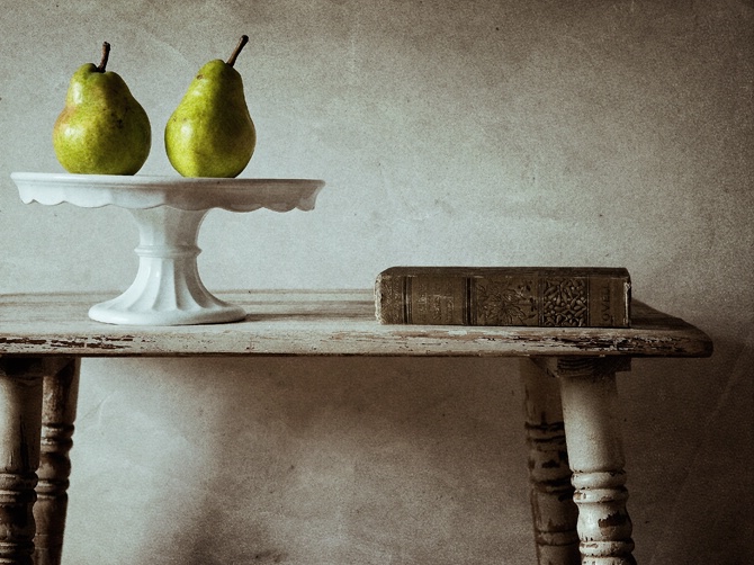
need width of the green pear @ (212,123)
69 mm
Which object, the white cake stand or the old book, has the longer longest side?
the white cake stand
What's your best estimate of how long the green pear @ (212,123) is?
116 mm
